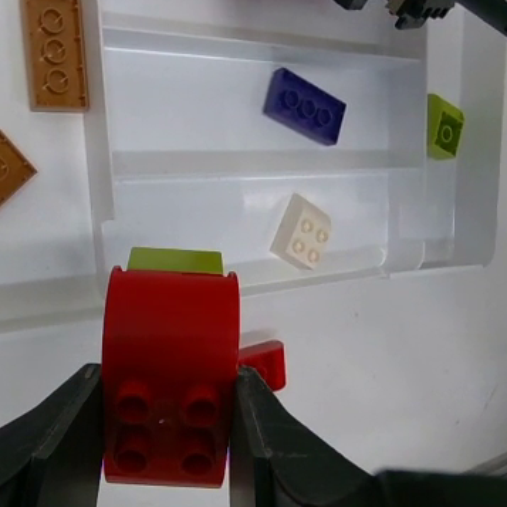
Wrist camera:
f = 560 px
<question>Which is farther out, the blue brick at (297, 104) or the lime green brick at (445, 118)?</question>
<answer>The lime green brick.</answer>
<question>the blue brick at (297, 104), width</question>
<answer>Roughly 3.7 cm.</answer>
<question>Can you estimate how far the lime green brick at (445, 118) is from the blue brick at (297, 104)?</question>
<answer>Roughly 15.8 cm.</answer>
